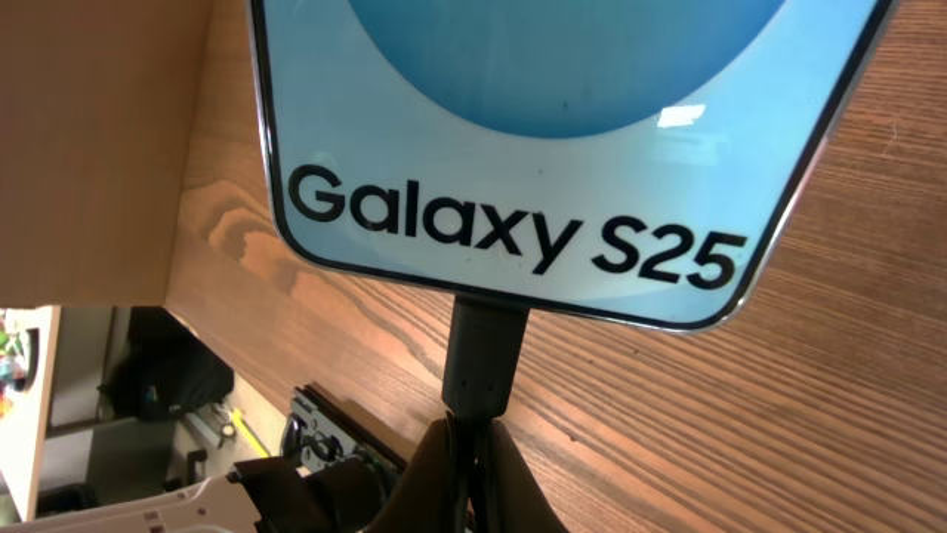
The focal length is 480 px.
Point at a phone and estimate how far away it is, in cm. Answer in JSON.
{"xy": [543, 154], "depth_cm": 5.8}
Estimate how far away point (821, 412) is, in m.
0.271
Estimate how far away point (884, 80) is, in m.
0.258
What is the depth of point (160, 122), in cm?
70.5
